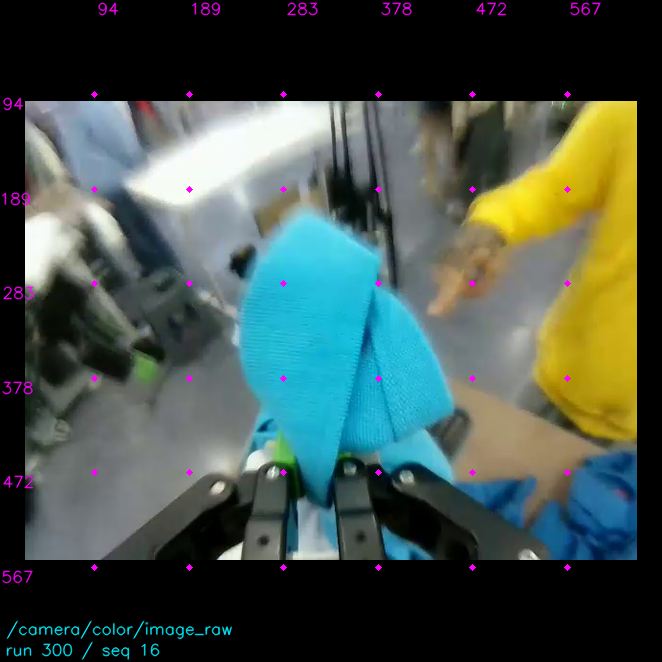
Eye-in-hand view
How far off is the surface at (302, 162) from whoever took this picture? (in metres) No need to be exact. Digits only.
3.3

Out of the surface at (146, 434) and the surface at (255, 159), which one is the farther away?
surface at (146, 434)

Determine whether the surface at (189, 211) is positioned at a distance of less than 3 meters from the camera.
Yes.

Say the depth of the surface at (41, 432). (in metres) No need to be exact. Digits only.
1.5

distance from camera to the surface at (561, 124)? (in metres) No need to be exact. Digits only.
2.9

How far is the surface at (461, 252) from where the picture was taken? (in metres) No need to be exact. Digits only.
0.4

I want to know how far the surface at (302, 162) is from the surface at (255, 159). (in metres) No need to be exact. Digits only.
2.3

